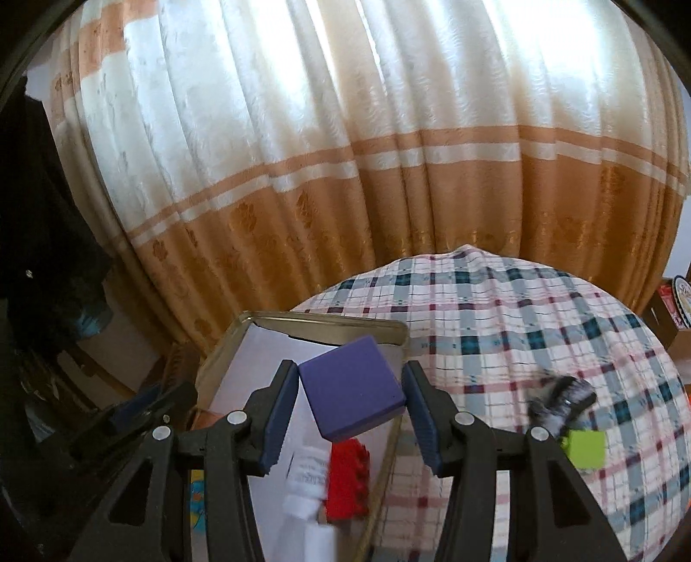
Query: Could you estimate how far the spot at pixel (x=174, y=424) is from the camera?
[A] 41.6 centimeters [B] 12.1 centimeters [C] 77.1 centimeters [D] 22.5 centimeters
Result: B
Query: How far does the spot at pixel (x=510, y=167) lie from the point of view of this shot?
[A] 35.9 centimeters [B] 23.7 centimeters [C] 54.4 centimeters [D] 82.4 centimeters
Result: A
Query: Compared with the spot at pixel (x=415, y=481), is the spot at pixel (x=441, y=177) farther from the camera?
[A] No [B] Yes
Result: B
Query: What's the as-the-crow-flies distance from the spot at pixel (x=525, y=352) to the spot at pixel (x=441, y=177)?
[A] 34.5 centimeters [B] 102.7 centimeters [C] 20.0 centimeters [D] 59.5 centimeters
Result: A
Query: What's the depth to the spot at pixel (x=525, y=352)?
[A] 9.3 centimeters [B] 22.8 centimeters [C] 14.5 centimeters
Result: B
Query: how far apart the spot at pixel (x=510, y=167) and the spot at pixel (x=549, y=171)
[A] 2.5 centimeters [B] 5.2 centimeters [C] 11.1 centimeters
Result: C
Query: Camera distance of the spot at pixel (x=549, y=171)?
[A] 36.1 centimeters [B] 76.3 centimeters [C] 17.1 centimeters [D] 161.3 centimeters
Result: A
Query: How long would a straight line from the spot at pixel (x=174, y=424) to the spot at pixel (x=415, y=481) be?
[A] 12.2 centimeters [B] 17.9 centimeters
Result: B
